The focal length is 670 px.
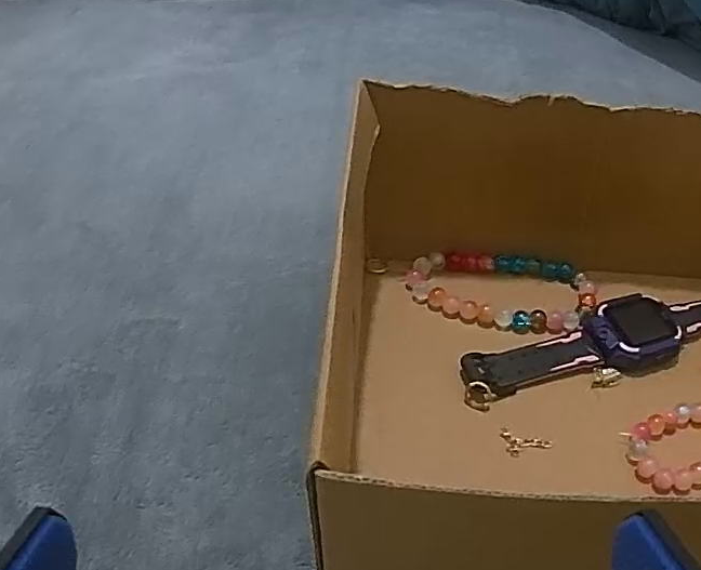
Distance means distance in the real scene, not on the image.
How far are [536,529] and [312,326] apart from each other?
0.574 feet

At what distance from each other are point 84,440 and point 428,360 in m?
0.157

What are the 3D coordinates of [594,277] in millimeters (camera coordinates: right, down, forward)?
(130, -5, 339)

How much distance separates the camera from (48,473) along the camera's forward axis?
250 millimetres

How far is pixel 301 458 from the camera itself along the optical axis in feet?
0.850

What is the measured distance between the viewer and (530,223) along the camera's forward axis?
32.8 cm

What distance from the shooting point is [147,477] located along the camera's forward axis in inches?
9.90

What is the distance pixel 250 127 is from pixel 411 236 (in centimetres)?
17.2

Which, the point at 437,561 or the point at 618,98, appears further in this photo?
the point at 618,98

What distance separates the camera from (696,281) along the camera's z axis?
1.109 ft

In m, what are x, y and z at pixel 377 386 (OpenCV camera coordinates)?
(0.012, 0.045, 0.292)

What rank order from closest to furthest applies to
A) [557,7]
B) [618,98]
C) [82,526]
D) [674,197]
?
[82,526], [674,197], [618,98], [557,7]

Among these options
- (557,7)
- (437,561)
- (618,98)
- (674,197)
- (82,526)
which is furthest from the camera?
(557,7)

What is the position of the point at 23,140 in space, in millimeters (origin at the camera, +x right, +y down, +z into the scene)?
(-241, -111, 444)

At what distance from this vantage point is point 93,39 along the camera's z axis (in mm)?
574

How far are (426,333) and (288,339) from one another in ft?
0.213

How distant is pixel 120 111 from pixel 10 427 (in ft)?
0.927

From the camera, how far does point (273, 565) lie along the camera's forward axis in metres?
0.226

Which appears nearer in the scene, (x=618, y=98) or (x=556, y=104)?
(x=556, y=104)

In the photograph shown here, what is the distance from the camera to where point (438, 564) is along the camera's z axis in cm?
16.9

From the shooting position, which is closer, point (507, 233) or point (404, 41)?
point (507, 233)

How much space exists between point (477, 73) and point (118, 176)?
299 millimetres

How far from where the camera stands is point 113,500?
0.243 m
